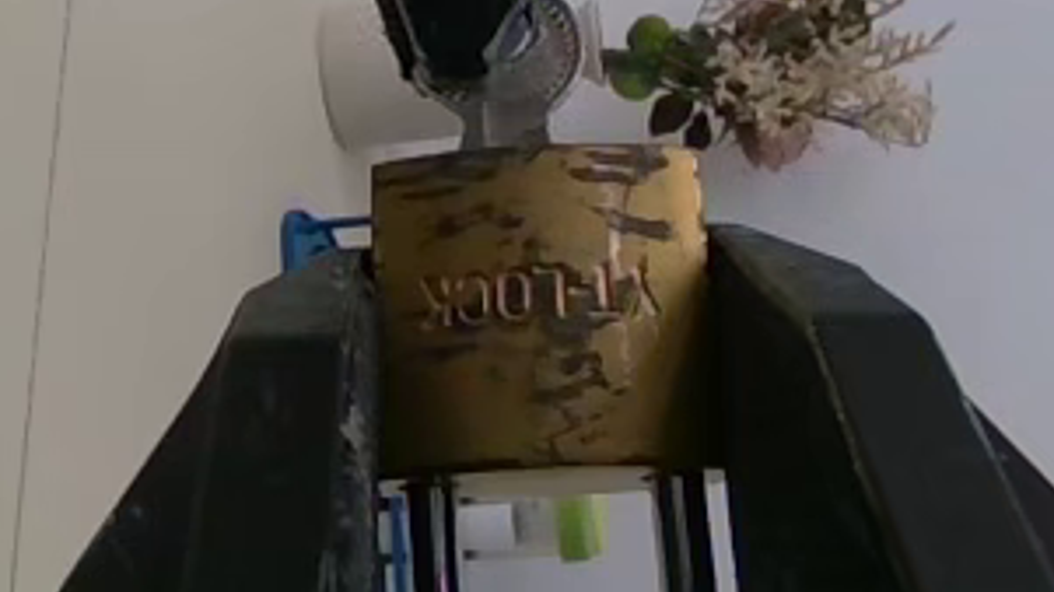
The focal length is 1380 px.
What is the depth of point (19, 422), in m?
0.349
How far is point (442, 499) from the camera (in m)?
0.099
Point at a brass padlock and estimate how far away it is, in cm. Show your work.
Position in the image: (534, 264)
Endpoints: (537, 147), (545, 469)
Span in pixels = √((545 − 537)² + (469 − 147)²) = 322 px
Physical span ≈ 2.2 cm
Depth = focal length × physical span / span in pixels = 1380 × 2.2 / 322 = 9.4 cm
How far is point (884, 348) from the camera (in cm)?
7.7
